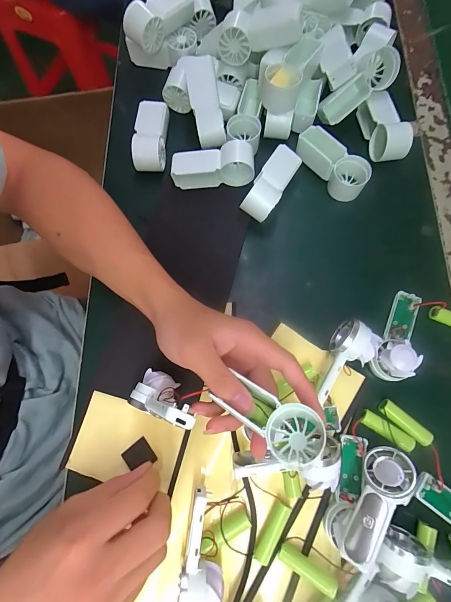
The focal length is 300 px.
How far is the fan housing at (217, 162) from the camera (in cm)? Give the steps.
Edges: (170, 167), (254, 162)
True span ≈ 9.8 cm
Apparent span = sqrt((254 - 170)^2 + (167 - 162)^2) = 84 px
Distance = focal length * true span / apparent span = 300 * 9.8 / 84 = 35.0 cm
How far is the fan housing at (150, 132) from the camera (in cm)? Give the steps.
Edges: (152, 101), (146, 172)
True span ≈ 8.9 cm
Apparent span = sqrt((152 - 146)^2 + (172 - 101)^2) = 71 px
Distance = focal length * true span / apparent span = 300 * 8.9 / 71 = 37.6 cm
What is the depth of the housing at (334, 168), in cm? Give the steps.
Edges: (298, 136), (365, 186)
True span ≈ 9.9 cm
Apparent span = sqrt((365 - 298)^2 + (186 - 136)^2) = 84 px
Distance = focal length * true span / apparent span = 300 * 9.9 / 84 = 35.4 cm
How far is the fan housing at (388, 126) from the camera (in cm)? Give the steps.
Edges: (375, 91), (397, 160)
True span ≈ 8.9 cm
Apparent span = sqrt((397 - 375)^2 + (160 - 91)^2) = 72 px
Distance = focal length * true span / apparent span = 300 * 8.9 / 72 = 37.1 cm
